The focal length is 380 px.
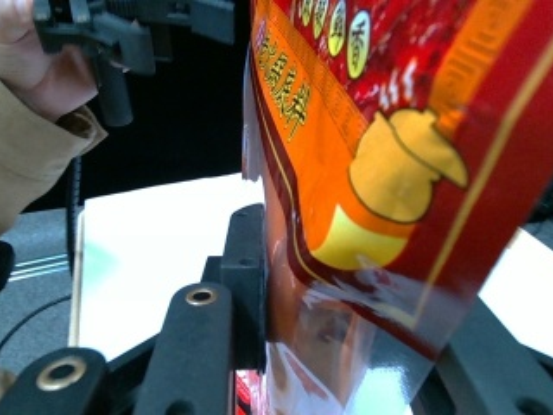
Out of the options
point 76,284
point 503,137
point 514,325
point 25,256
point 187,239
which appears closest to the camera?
point 503,137

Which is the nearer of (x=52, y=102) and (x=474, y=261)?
(x=474, y=261)

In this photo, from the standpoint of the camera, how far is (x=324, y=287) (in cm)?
6.0

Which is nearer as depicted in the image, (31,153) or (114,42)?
(114,42)

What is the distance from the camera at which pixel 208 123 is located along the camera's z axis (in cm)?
95.0

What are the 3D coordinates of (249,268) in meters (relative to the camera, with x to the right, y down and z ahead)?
(-0.006, 0.013, 0.080)

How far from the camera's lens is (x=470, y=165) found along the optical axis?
0.124 ft

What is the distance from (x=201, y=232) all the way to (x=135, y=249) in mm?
83

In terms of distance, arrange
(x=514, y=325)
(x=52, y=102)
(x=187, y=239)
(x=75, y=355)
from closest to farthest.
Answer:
(x=75, y=355), (x=52, y=102), (x=514, y=325), (x=187, y=239)

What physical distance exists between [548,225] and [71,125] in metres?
1.802

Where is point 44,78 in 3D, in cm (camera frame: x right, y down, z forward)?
(-19.0, -10.5, 30.1)

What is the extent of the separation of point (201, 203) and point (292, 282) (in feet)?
1.590

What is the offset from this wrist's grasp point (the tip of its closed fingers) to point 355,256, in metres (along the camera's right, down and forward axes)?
(0.004, 0.000, -0.060)

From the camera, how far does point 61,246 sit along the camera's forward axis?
1.396 meters

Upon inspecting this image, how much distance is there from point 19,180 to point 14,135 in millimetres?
50

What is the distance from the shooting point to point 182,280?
0.424 metres

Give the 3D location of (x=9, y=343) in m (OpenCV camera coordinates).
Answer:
(-0.790, 0.402, 1.086)

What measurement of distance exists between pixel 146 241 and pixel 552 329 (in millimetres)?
462

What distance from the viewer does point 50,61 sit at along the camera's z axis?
293 millimetres

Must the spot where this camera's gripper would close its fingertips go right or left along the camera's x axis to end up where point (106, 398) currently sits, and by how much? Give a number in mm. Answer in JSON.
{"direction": "left", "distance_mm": 33}

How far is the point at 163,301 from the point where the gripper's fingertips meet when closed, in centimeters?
33.0

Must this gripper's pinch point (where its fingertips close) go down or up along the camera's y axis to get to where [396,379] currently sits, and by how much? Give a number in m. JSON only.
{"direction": "down", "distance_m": 0.022}

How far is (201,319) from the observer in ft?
0.218

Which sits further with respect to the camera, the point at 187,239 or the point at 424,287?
the point at 187,239

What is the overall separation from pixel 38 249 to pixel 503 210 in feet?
5.342

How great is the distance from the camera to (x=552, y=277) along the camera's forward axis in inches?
17.48

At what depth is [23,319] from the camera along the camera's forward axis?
1148 millimetres
